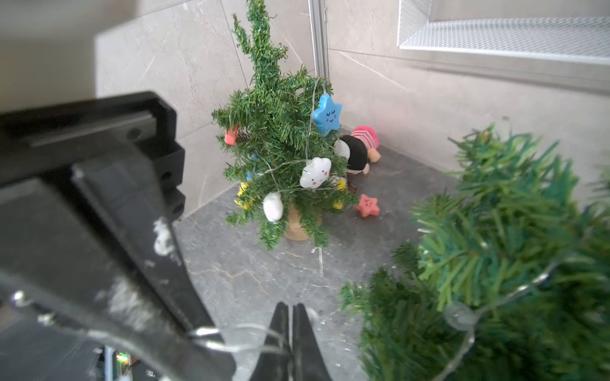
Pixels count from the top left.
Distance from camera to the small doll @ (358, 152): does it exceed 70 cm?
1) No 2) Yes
1

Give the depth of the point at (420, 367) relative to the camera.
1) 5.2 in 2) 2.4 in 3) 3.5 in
1

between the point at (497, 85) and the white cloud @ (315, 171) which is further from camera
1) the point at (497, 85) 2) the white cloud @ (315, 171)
1

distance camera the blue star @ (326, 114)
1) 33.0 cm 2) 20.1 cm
1

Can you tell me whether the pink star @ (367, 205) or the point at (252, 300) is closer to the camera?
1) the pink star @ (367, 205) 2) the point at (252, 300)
2

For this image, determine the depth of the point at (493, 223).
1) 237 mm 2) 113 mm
2

